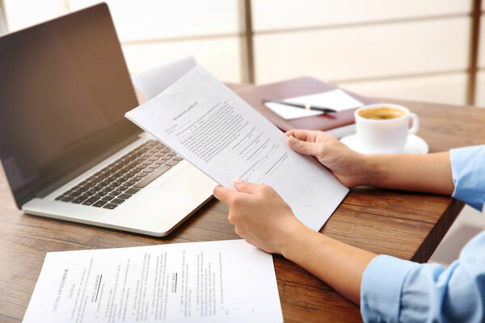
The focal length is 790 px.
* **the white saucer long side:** 0.5 feet.
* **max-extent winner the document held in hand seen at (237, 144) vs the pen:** The document held in hand.
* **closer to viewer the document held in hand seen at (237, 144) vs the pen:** The document held in hand.
